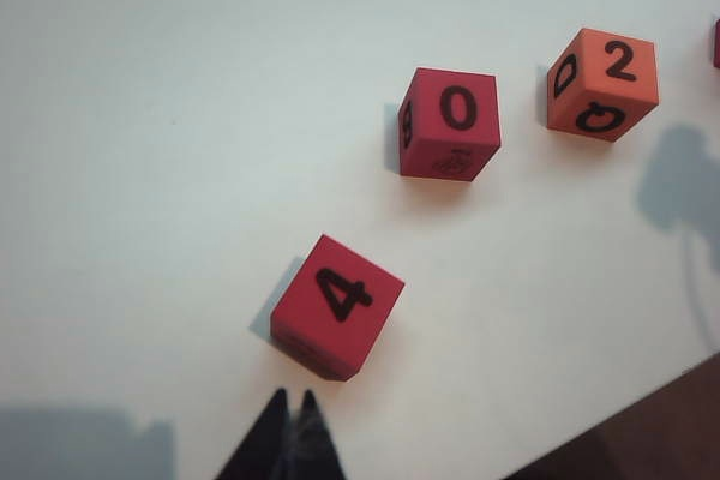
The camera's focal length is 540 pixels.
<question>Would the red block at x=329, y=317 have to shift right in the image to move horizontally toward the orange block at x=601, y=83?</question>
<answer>yes</answer>
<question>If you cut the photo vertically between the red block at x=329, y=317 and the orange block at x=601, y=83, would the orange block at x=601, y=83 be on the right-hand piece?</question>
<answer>yes</answer>
